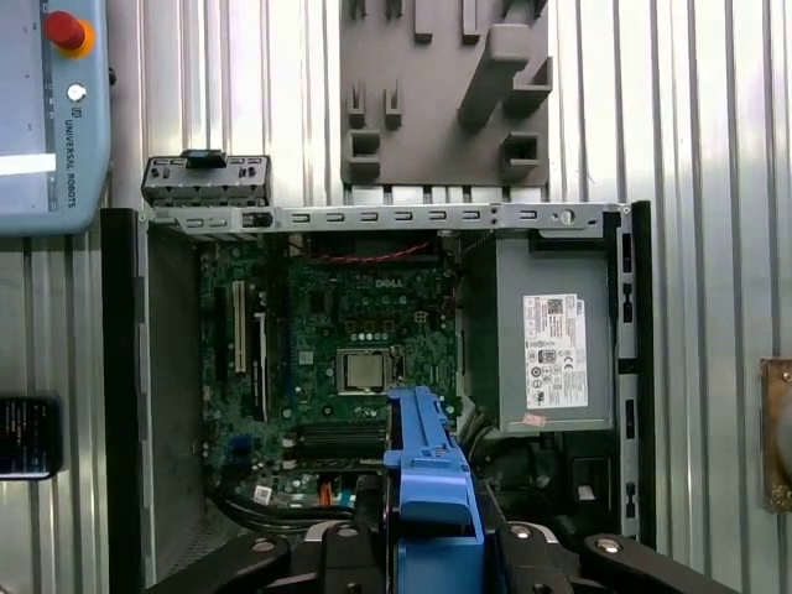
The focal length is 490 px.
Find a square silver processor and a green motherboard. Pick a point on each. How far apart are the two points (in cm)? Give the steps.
Square silver processor: at (364, 370), depth ≈ 46.3 cm
Green motherboard: at (309, 334), depth ≈ 46.8 cm
Difference in the image plane ≈ 6.2 cm
Depth difference = 46.8 - 46.3 = 0.5 cm
Straight-line distance = √(difference in the image plane² + depth difference²) = √(6.2² + 0.5²) = 6.2 cm
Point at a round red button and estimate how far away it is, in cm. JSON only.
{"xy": [64, 30], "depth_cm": 42.0}
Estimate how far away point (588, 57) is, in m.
0.50
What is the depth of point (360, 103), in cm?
46.1
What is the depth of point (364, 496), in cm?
13.5
